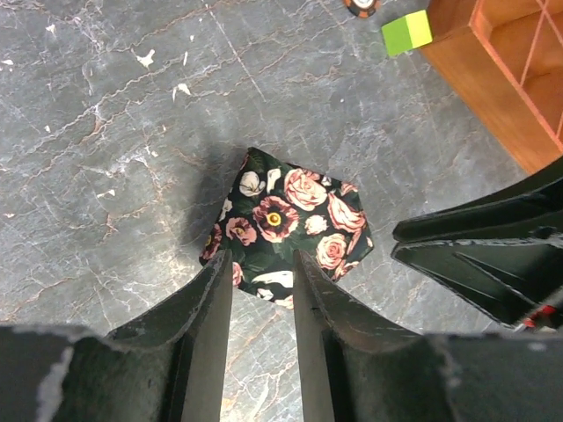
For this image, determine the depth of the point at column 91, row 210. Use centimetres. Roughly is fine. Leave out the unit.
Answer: 19
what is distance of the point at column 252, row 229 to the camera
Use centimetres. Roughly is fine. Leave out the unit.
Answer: 19
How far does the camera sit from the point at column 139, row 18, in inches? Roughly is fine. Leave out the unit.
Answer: 8
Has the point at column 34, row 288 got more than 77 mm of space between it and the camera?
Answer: yes
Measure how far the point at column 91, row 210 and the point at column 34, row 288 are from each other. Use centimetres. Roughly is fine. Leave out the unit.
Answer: 5
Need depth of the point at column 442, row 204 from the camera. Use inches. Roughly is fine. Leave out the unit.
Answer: 14
